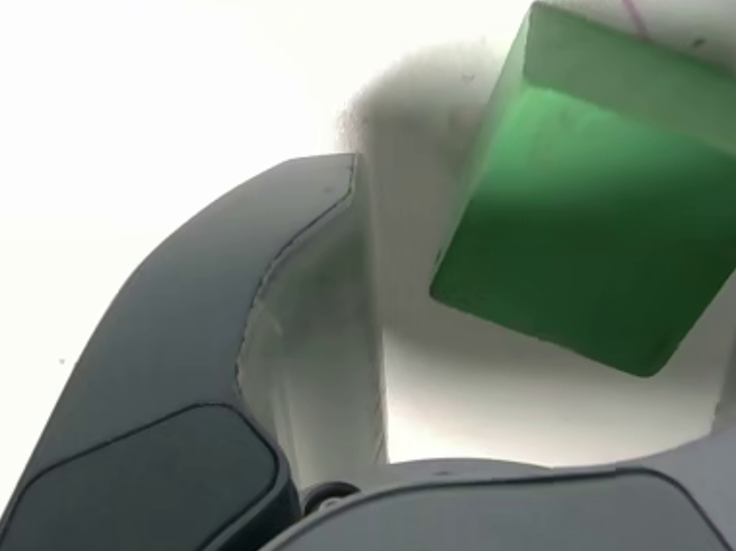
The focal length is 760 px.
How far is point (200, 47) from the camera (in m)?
0.153
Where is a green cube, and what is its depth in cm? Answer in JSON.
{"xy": [628, 173], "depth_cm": 10.6}
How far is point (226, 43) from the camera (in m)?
0.151
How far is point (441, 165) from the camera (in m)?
0.154
